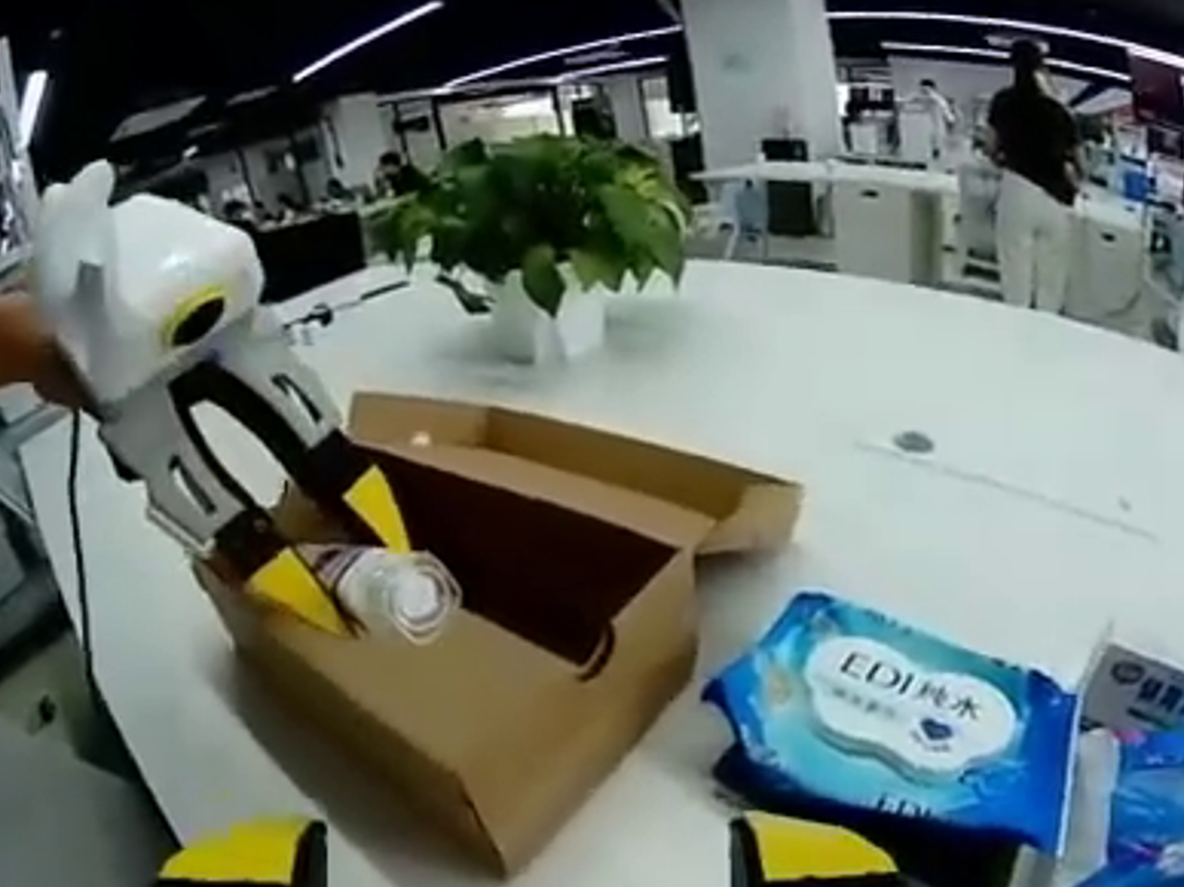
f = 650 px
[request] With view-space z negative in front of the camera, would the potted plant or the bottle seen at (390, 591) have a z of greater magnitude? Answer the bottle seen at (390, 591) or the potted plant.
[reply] the potted plant
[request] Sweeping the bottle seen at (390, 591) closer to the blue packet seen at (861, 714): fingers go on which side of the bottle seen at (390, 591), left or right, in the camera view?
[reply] left
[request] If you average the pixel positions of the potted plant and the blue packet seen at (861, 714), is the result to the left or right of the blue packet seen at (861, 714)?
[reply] left
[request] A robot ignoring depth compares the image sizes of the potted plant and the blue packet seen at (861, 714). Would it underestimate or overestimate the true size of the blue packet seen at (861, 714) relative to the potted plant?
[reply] overestimate
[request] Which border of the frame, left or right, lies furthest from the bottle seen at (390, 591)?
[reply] right
